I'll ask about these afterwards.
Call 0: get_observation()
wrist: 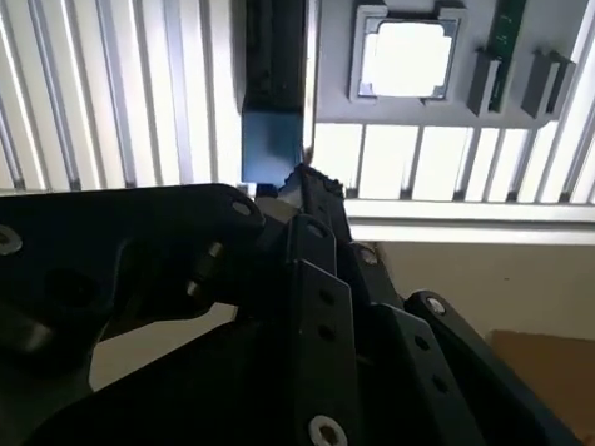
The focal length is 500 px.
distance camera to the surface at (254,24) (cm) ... 14.9
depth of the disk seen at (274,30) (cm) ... 14.9
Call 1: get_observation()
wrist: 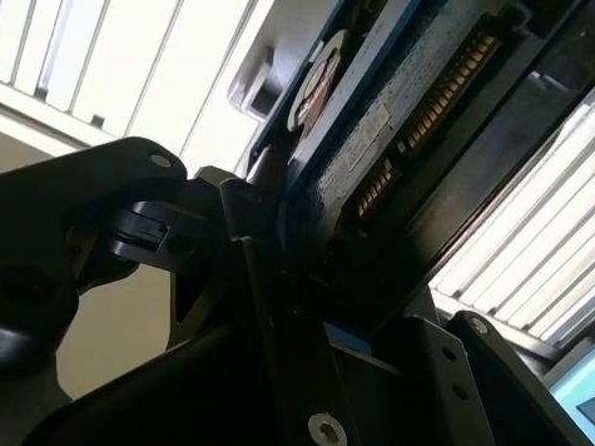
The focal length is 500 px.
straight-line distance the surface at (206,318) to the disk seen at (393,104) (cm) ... 5.9
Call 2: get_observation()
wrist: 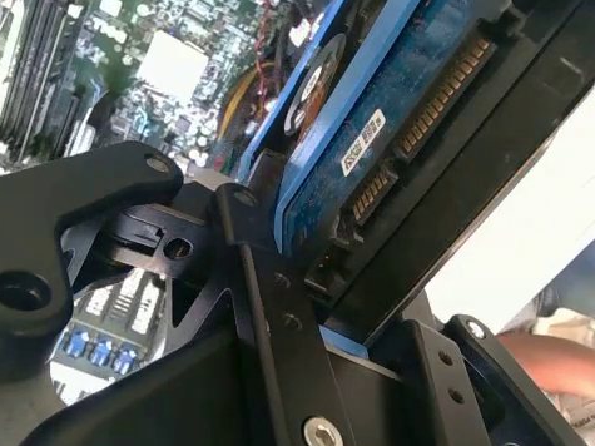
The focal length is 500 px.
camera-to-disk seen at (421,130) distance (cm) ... 9.8
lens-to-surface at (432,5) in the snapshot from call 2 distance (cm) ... 10.6
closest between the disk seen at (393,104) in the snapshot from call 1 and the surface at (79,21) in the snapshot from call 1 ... disk seen at (393,104) in the snapshot from call 1
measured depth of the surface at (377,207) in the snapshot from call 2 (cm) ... 10.5
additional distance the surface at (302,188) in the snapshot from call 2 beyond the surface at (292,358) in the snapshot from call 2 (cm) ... 5.5
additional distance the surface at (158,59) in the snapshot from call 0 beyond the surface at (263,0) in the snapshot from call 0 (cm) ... 15.8
